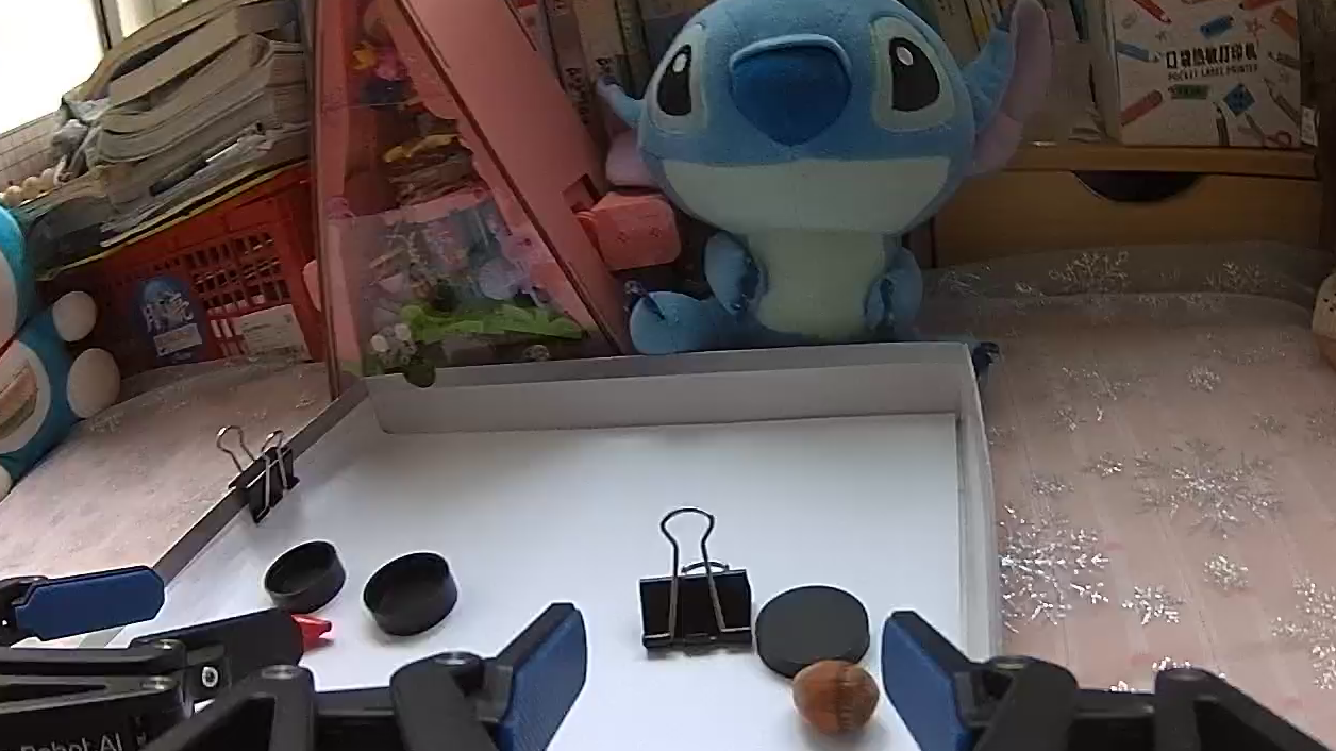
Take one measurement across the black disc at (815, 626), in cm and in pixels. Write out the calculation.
Physical size ≈ 3.4 cm
Edge pixels: (755, 643), (867, 613)
Apparent size = √((867 − 755)² + (643 − 613)²) = 116 px
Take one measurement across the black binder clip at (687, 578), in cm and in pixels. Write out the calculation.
Physical size ≈ 3.2 cm
Edge pixels: (642, 580), (747, 576)
Apparent size = √((747 − 642)² + (580 − 576)²) = 105 px
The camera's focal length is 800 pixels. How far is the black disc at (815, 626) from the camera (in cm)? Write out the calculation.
Depth = focal length × physical size / apparent size = 800 × 3.4 / 116 = 23.4 cm
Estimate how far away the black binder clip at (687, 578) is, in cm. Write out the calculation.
Depth = focal length × physical size / apparent size = 800 × 3.2 / 105 = 24.4 cm
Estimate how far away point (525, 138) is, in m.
0.35
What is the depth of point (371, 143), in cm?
34.0
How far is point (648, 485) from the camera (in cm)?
31.4
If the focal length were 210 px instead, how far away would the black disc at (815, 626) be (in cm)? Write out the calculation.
Depth = focal length × physical size / apparent size = 210 × 3.4 / 116 = 6.2 cm
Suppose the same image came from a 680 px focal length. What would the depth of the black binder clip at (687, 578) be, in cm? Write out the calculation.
Depth = focal length × physical size / apparent size = 680 × 3.2 / 105 = 20.7 cm
